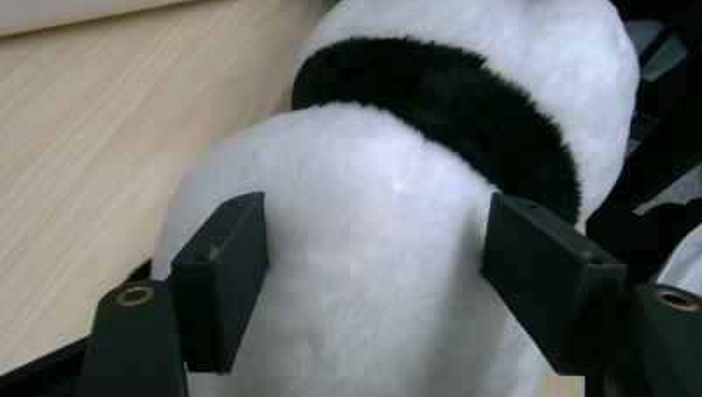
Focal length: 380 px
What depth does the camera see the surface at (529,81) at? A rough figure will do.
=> 122 mm
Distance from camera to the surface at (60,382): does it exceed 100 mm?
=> no
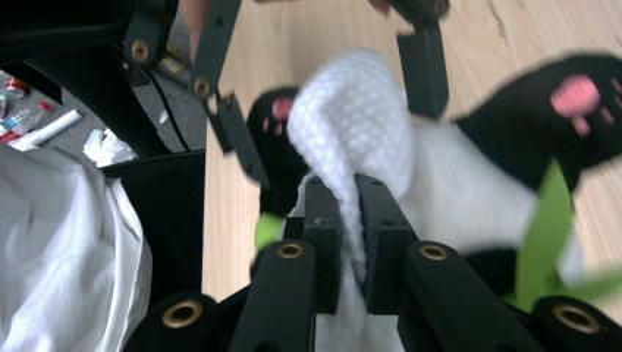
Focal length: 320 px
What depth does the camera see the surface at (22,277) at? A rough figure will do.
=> 261 mm
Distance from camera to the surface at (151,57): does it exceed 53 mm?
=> yes
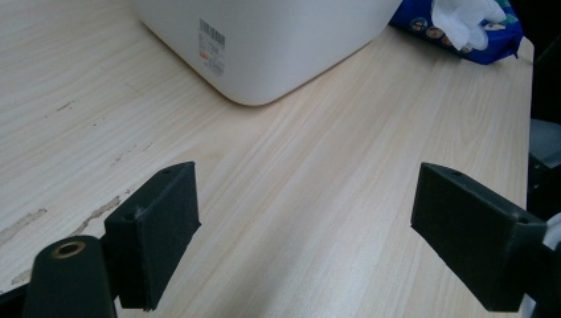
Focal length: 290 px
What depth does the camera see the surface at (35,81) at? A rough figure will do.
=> 207 mm
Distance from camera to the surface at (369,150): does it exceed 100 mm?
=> yes
